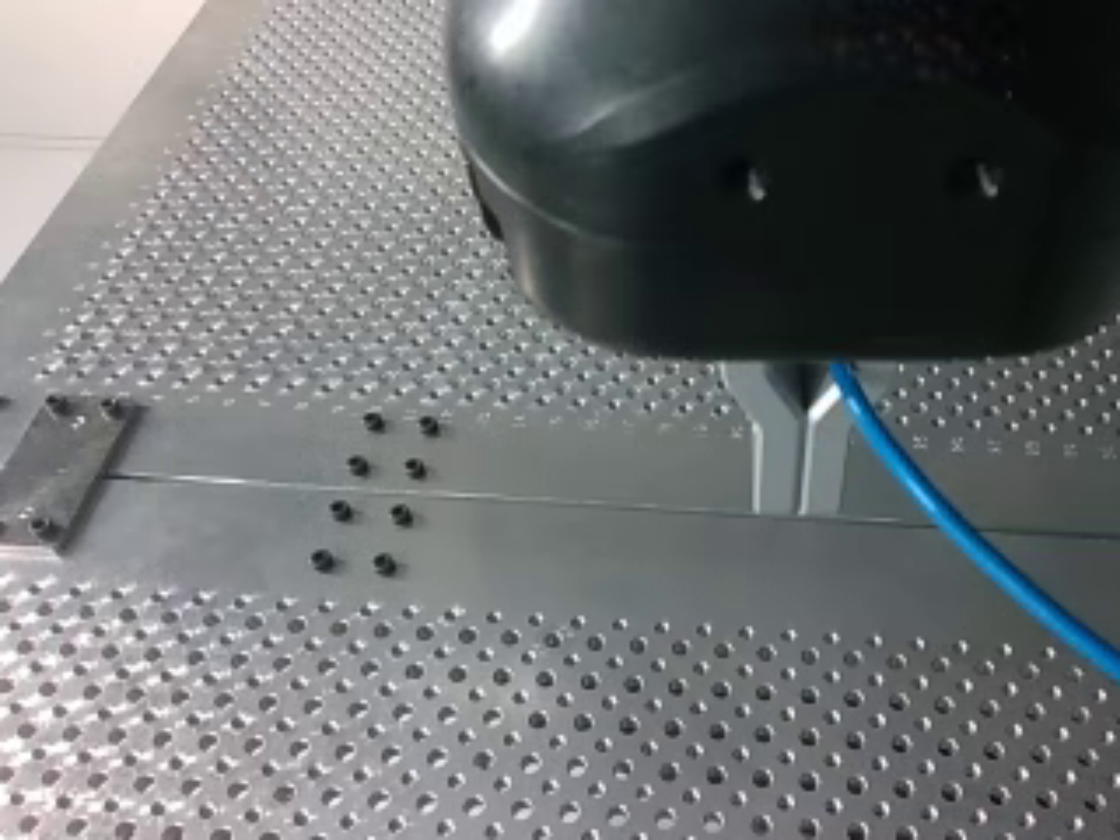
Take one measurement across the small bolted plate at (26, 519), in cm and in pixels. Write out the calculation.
Real size ≈ 9.8 cm
Opposite edges: (2, 558), (100, 400)
Size in the image = √((100 − 2)² + (558 − 400)²) = 186 px
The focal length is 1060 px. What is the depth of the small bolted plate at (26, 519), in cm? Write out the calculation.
Distance = focal length × real size / size in the image = 1060 × 9.8 / 186 = 55.8 cm
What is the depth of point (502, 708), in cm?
47.3
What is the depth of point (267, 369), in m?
0.604
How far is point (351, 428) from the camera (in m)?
0.577
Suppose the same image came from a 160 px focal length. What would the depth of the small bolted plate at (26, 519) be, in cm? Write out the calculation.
Distance = focal length × real size / size in the image = 160 × 9.8 / 186 = 8.4 cm
